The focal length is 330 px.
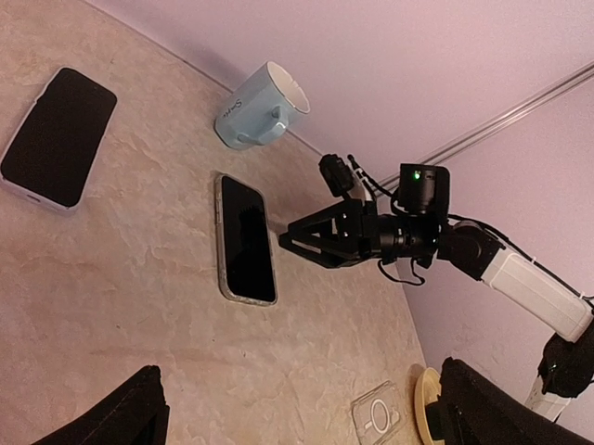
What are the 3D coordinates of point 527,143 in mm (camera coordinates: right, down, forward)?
(615, -214, 712)

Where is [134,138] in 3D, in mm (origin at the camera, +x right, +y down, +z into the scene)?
(-165, -85, 295)

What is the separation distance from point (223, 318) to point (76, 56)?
1.044 ft

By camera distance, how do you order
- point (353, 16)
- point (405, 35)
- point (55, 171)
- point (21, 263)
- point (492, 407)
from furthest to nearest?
point (405, 35) > point (353, 16) > point (55, 171) > point (21, 263) > point (492, 407)

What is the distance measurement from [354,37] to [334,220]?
0.335 meters

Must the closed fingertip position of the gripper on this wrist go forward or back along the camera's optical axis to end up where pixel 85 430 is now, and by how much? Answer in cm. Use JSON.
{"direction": "back", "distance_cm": 4.0}

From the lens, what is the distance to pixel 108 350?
189 mm

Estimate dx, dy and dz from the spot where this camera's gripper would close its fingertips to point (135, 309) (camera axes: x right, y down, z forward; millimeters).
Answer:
(-125, 15, 130)

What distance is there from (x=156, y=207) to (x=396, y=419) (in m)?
0.475

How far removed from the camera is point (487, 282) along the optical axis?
0.350 m

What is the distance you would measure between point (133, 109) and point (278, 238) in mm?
229

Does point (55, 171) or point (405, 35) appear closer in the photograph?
point (55, 171)

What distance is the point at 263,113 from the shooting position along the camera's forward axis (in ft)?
1.223

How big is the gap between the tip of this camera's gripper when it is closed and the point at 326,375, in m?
0.309

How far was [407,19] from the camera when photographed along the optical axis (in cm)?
46.8

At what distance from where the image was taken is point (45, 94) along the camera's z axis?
0.208 m

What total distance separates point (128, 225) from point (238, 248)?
0.123 meters

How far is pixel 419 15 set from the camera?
0.460 metres

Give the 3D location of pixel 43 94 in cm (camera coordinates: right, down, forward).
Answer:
(-21.9, -11.1, 20.6)

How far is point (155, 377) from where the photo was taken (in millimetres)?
90

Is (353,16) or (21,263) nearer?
(21,263)

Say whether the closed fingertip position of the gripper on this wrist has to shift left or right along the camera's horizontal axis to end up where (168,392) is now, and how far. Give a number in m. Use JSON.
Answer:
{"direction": "left", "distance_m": 0.098}

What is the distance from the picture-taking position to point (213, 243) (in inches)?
12.85

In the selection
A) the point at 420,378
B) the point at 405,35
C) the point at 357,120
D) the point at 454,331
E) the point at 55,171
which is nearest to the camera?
the point at 55,171

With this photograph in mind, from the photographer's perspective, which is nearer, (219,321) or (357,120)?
(219,321)

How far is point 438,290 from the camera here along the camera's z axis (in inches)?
30.71

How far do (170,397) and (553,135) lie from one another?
3.182 ft
